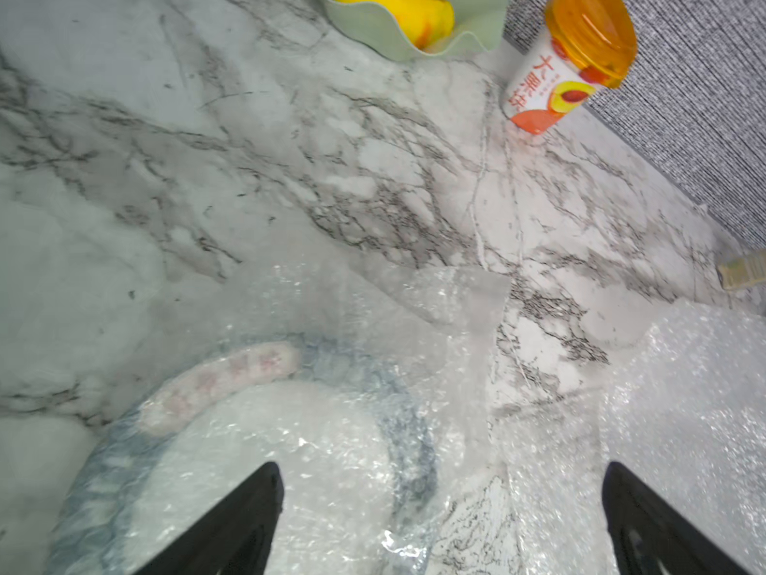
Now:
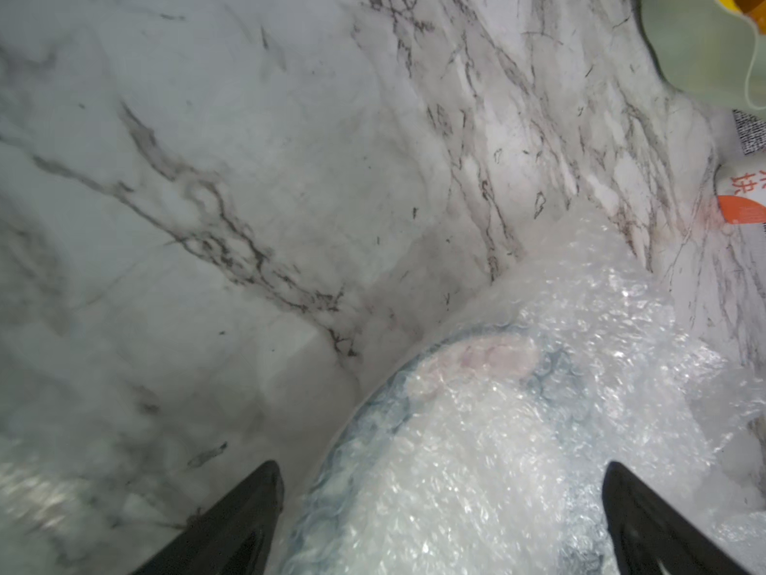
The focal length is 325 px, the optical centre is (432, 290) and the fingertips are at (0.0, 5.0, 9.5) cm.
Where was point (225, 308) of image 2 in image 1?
out of view
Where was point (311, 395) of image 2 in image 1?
[76, 467]
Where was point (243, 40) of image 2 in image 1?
out of view
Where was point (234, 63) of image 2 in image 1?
out of view
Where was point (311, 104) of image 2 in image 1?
out of view
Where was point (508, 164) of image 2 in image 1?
[224, 213]
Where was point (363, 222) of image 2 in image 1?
[80, 325]
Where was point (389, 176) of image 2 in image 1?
[93, 281]
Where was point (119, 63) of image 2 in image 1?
out of view
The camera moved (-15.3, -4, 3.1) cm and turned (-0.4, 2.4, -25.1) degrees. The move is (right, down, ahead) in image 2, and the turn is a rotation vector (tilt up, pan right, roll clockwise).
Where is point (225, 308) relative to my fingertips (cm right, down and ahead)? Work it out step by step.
Match in image 1: out of view, so can't triangulate
Depth ≈ 10.5 cm
Right of the camera = (x − centre x) × depth / focal length = (225 − 432) × 10.5 / 325 = -6.7 cm
Down from the camera = (y − centre y) × depth / focal length = (308 − 290) × 10.5 / 325 = 0.6 cm
Offset = (right, down, depth) − fingertips = (-6.7, 0.6, 10.5) − (0.0, 5.0, 9.5) = (-6.7, -4.4, 1.0) cm
Between the fingers? no
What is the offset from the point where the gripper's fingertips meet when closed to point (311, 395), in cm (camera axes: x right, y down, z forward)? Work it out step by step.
Match in image 1: (76, 467)
Lens distortion: small
Without the rotation = (76, 467) rotated by (0.4, -2.4, 25.1) degrees = (1, 294)
Parallax in x = 1 − 311 = -310 px
Pixels from centre = 1 − 432 = -431 px
Depth = (focal length × move right − pixels from centre × move ahead) / parallax = (325 × (-15.3) − (-431) × 3.1) / (-310) = (-4972.5 − (-1336.1)) / (-310) = -3636.4 / (-310) = 11.7 cm
Right of the camera ≈ -4.4 cm
Down from the camera ≈ 3.5 cm
Offset = (right, down, depth) − fingertips = (-4.4, 3.5, 11.7) − (0.0, 5.0, 9.5) = (-4.4, -1.5, 2.2) cm
Between the fingers? no
